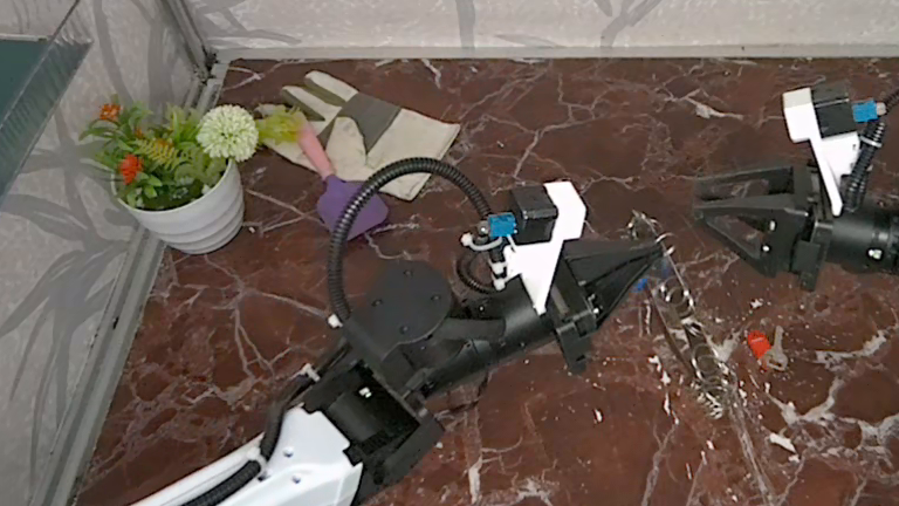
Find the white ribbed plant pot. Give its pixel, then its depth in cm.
(203, 225), 97.6 cm
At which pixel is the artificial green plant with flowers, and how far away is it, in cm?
(165, 157), 88.4 cm
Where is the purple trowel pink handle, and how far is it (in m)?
(336, 195), 1.085 m
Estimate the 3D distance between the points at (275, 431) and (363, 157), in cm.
60.4
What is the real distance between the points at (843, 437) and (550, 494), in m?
0.307
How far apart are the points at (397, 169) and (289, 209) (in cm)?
58.9
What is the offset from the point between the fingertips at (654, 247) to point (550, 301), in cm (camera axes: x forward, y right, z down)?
-5.6, -7.9, 3.0
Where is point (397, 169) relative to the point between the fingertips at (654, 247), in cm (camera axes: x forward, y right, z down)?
-12.4, -17.3, -6.6
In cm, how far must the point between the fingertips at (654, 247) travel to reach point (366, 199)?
23.8
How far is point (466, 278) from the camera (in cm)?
62.0
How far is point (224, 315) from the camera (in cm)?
98.2
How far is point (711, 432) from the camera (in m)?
0.892
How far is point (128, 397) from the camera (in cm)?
91.8
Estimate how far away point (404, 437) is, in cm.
58.6
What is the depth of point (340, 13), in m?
1.233
